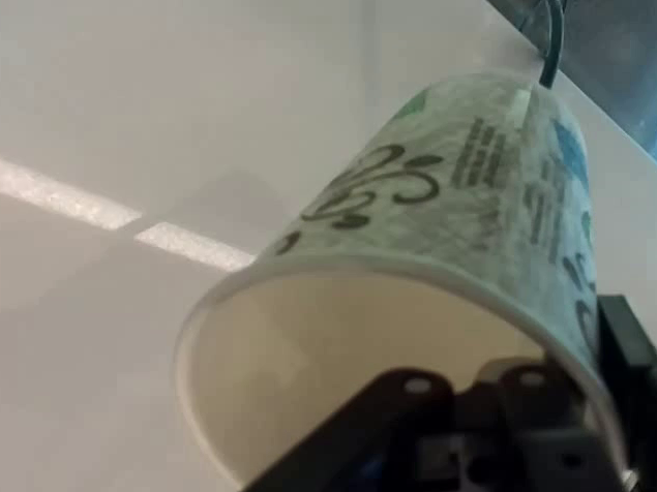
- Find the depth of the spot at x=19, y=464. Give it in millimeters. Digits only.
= 395
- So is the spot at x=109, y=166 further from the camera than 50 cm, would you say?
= no
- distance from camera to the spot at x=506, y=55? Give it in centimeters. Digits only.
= 42.1
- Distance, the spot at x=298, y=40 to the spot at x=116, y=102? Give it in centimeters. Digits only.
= 8.5
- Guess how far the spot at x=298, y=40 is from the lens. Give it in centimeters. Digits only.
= 36.2
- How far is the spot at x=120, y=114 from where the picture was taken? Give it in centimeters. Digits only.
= 34.1
